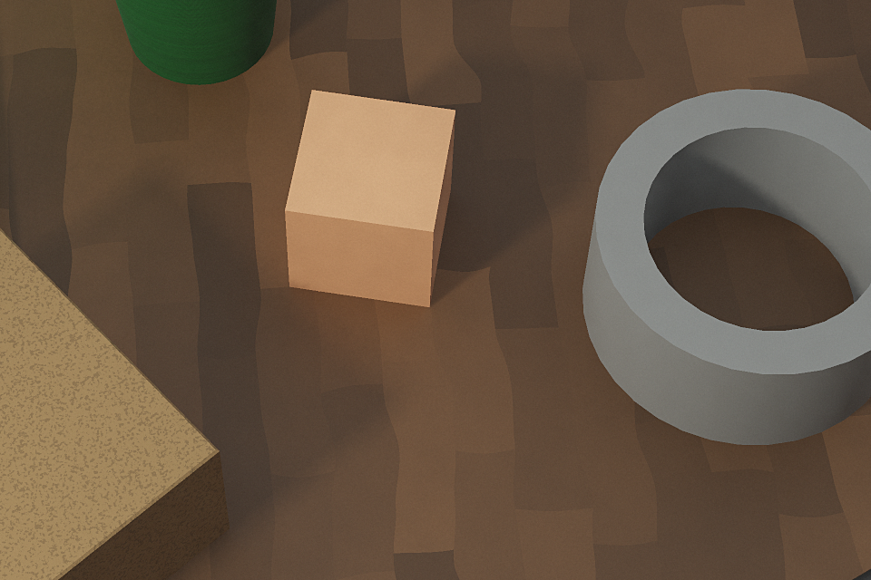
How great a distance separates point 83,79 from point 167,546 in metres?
0.194

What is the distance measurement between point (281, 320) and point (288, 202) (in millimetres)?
50

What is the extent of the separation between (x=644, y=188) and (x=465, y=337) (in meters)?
0.078

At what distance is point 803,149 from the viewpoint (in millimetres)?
718

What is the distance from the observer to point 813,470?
0.705 m

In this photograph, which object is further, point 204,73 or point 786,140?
point 204,73

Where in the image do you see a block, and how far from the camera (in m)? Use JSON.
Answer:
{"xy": [369, 198], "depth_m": 0.697}

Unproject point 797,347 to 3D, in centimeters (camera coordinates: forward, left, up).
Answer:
(67.3, -11.1, -1.8)

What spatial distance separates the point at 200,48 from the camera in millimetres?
753

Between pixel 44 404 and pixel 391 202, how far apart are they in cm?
12.8

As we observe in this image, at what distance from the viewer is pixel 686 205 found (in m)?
0.746

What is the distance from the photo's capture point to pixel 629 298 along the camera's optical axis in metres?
0.680

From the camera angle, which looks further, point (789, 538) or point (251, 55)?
point (251, 55)

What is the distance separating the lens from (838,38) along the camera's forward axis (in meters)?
0.794

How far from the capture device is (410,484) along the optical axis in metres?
0.699

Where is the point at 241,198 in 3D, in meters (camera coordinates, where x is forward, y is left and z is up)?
(0.752, 0.066, 0.031)

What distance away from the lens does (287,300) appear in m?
0.732
